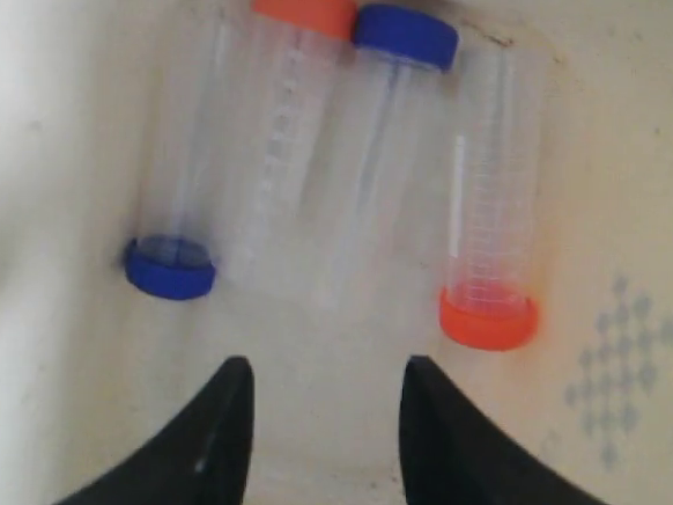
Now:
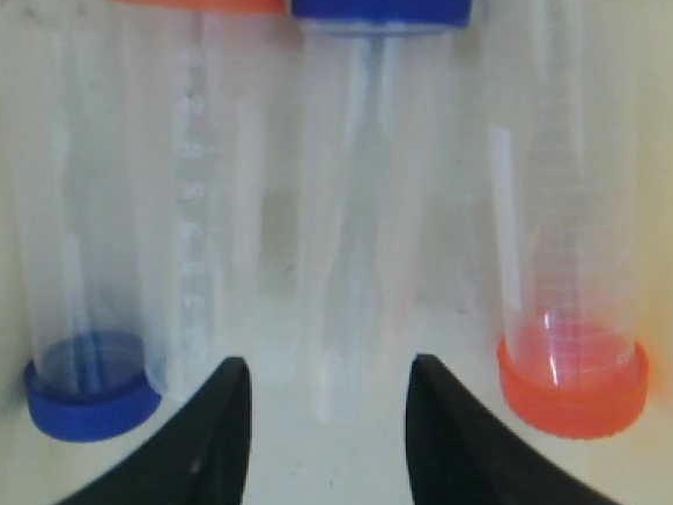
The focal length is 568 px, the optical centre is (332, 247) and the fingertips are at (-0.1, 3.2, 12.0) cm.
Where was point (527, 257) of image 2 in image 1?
[466, 225]
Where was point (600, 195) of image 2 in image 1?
[514, 193]
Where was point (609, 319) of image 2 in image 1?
[510, 274]
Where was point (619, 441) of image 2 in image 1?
[508, 357]
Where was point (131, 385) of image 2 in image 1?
[200, 265]
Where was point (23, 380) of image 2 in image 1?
[126, 251]
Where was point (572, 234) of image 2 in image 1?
[495, 215]
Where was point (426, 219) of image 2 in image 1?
[408, 194]
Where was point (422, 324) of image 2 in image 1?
[394, 269]
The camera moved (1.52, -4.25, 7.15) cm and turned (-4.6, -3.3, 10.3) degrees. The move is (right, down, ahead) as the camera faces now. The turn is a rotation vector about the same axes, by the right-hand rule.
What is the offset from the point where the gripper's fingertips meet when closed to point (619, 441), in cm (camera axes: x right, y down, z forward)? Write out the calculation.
Same point in image 1: (508, 357)
Lens distortion: small
With the camera's turn undone = (508, 357) rotated by (4.6, 3.3, -10.3) degrees = (555, 276)
Shift in y = 276 - 441 = -165 px
Pixels from centre = 276 - 247 = 29 px
Depth = (focal length · move down - pixels from centre · move ahead) / shift = (568 · (-4.25) - 29 · 7.15) / (-165) = (-2414 - 207.35) / (-165) = -2621.35 / (-165) = 15.9 cm
Right of the camera = (x - centre x) · depth / focal length = (619 - 332) · 15.9 / 568 = 8.0 cm
Down from the camera = (y - centre y) · depth / focal length = (441 - 247) · 15.9 / 568 = 5.4 cm
Offset = (right, down, depth) - fingertips = (8.0, 5.4, 15.9) - (-0.1, 3.2, 12.0) = (8.1, 2.2, 3.9) cm
Between the fingers? no
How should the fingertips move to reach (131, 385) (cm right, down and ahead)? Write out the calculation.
Same point in image 1: (200, 265)
Lens distortion: small
With the camera's turn undone = (200, 265) rotated by (4.6, 3.3, -10.3) degrees = (235, 240)
Shift in y = 240 - 385 = -145 px
Pixels from centre = 240 - 247 = -7 px
Depth = (focal length · move down - pixels from centre · move ahead) / shift = (568 · (-4.25) - (-7) · 7.15) / (-145) = (-2414 - (-50.05)) / (-145) = -2363.95 / (-145) = 16.3 cm
Right of the camera = (x - centre x) · depth / focal length = (131 - 332) · 16.3 / 568 = -5.8 cm
Down from the camera = (y - centre y) · depth / focal length = (385 - 247) · 16.3 / 568 = 4.0 cm
Offset = (right, down, depth) - fingertips = (-5.8, 4.0, 16.3) - (-0.1, 3.2, 12.0) = (-5.7, 0.8, 4.3) cm
Between the fingers? no
